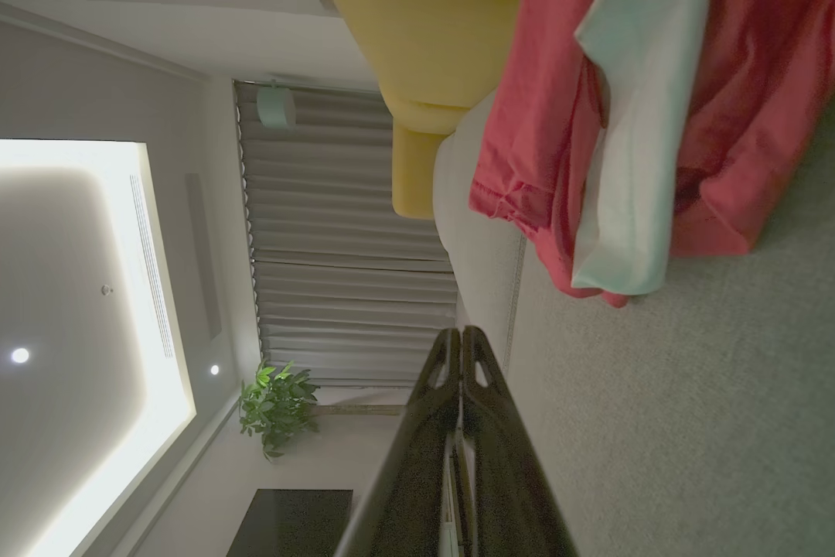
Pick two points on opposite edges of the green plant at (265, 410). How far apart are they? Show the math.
True size: about 60.6 cm
Edges: (239, 411), (311, 410)
Size in the image = sqrt((311 - 239)^2 + (411 - 410)^2) = 72 px
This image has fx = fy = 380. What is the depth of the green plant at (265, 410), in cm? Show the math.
Depth = focal length * true size / size in the image = 380 * 60.6 / 72 = 319.8 cm
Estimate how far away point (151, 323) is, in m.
2.883
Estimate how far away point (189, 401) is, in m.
3.235
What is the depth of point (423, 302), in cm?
394.6
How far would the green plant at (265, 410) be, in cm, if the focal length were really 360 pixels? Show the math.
Depth = focal length * true size / size in the image = 360 * 60.6 / 72 = 303.0 cm
